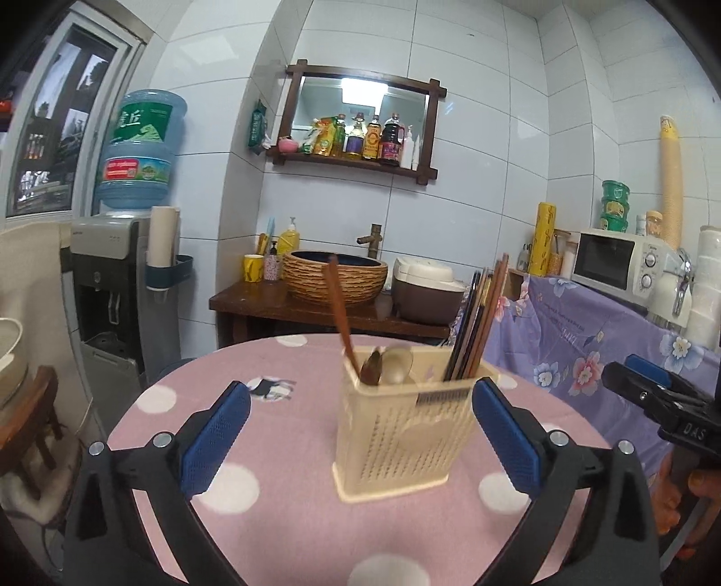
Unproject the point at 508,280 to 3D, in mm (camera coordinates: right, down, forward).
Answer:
(782, -116, 1315)

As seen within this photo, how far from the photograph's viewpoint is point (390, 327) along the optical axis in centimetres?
84.5

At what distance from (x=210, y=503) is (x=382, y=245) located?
3.879 feet

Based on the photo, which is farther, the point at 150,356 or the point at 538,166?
the point at 538,166

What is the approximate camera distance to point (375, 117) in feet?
3.45

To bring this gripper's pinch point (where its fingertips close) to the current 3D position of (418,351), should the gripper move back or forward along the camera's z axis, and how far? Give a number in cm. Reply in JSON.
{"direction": "forward", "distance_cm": 14.6}

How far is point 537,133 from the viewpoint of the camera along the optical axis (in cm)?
111.2

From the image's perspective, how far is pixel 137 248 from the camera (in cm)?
55.5

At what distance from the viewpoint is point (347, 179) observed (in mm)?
1158

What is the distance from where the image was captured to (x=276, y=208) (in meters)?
1.17

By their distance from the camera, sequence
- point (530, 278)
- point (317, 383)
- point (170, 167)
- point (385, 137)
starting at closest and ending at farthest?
point (317, 383) → point (170, 167) → point (385, 137) → point (530, 278)

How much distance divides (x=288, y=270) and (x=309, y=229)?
0.39m

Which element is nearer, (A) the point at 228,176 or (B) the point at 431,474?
(B) the point at 431,474

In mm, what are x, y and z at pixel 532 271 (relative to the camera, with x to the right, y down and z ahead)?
(809, -147, 1123)

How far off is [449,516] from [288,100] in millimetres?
1472

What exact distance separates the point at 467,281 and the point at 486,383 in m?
1.33

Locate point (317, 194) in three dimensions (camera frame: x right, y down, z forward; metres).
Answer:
(-0.196, -0.487, 1.165)

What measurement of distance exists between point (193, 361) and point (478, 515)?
0.51 meters

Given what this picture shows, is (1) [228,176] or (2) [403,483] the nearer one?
(2) [403,483]

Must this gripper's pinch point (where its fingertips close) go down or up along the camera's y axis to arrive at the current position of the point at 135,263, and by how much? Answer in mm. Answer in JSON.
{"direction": "up", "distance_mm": 142}

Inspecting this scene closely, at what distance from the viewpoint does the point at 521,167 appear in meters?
1.17

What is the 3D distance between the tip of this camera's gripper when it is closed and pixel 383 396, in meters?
0.08

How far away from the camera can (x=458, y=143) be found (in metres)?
1.13

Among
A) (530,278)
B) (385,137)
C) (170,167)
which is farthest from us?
(530,278)

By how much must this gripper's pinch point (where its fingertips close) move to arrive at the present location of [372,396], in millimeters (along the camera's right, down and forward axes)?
(8, 34, 63)

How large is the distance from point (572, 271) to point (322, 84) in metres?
1.44

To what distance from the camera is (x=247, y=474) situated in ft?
0.80
